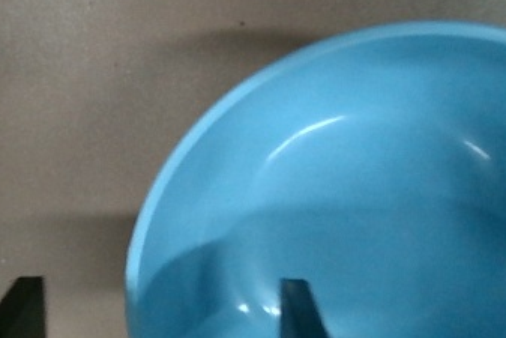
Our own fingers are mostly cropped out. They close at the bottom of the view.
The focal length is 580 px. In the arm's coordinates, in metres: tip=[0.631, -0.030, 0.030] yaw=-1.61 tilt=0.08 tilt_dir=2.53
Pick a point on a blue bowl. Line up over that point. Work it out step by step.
Blue bowl: at (418, 221)
Spot straight below the gripper: (160, 327)
Offset right in the image ~ 0.079 m
Offset up in the image ~ 0.021 m
Image right, in the arm's axes = (cos(yaw), sin(yaw)) = (cos(-1.61), sin(-1.61)) = (-0.039, -0.999)
Image up, in the arm's axes = (-sin(yaw), cos(yaw)) = (0.999, -0.039)
Move = offset right * image right + offset up * image up = 0.079 * (-0.039, -0.999) + 0.021 * (0.999, -0.039) = (0.018, -0.080) m
New position = tip + move = (0.631, -0.030) + (0.018, -0.080) = (0.649, -0.110) m
Length of the move = sqrt(0.018**2 + (-0.080)**2) = 0.082 m
Lined up before the move (within 0.02 m)? 0.082 >= 0.02, so no
